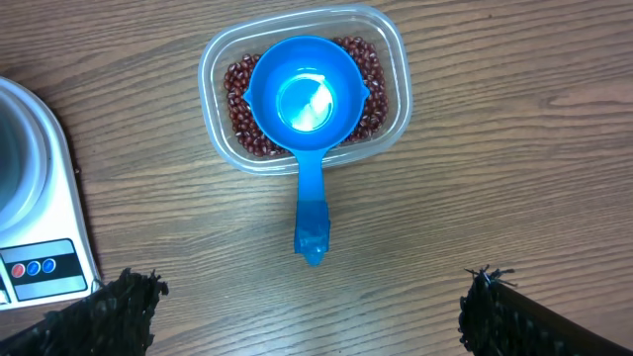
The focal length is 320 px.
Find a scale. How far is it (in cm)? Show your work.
Location: (49, 275)
Opposite edges: (49, 109), (49, 302)
Apparent span = 302 − 109 = 193 px
Physical span ≈ 18.4 cm
Distance from the camera = focal length × physical span ÷ apparent span = 320 × 18.4 ÷ 193 = 30.5 cm
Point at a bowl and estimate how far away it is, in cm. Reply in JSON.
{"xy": [348, 20], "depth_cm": 24.2}
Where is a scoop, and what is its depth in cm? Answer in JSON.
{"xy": [307, 94], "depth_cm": 27.5}
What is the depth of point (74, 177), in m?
0.30
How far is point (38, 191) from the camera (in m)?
0.28
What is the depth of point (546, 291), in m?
0.34
